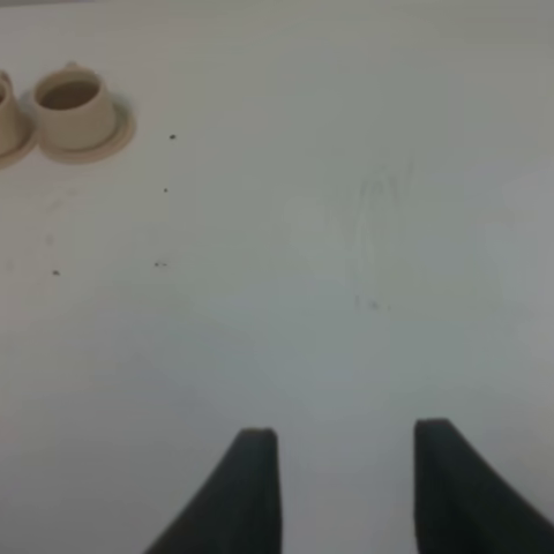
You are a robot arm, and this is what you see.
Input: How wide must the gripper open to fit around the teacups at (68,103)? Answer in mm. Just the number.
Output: 68
